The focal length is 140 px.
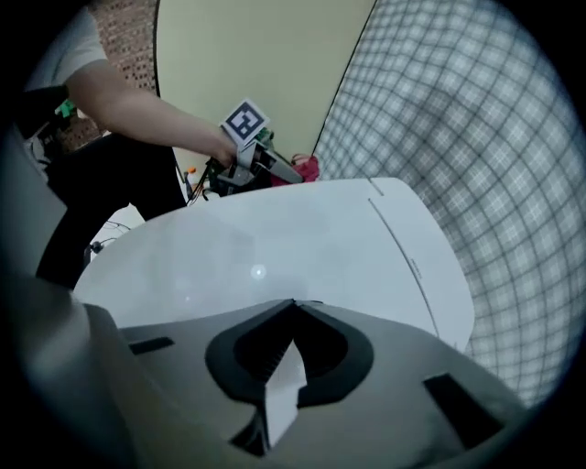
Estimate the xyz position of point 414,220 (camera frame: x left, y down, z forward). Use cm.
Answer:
(-22.7, -2.0, 21.2)

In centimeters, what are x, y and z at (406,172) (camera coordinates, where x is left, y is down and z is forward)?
(-35.1, -18.1, 33.9)

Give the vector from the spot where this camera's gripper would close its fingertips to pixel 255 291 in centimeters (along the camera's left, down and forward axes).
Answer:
(2.6, 0.1, 0.8)

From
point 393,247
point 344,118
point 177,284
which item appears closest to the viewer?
point 177,284

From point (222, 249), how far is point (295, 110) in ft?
2.644

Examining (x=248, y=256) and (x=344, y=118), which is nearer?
(x=248, y=256)

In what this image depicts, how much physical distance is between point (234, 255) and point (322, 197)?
133 millimetres

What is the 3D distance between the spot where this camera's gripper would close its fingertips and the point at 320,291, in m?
0.038

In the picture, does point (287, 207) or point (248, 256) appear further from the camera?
point (287, 207)

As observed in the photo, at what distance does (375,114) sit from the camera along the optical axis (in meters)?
0.389

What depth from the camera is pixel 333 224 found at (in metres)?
0.166

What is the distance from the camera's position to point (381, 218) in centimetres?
19.1

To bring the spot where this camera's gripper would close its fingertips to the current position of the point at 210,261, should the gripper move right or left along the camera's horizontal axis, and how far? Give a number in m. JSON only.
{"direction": "left", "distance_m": 0.071}

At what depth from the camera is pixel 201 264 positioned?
0.114m

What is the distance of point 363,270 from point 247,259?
125 mm

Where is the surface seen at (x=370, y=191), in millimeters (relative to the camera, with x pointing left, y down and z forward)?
(-133, -68, 218)

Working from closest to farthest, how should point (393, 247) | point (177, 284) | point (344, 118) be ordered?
1. point (177, 284)
2. point (393, 247)
3. point (344, 118)

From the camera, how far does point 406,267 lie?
0.159m

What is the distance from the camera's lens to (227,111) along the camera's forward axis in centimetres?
47.6

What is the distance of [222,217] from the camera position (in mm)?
140

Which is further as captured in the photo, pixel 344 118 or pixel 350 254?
pixel 344 118

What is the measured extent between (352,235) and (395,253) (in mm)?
72

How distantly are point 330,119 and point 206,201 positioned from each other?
0.842m

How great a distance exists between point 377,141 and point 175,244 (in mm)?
632

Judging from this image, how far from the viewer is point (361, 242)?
0.162 m

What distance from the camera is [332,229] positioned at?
6.38 inches
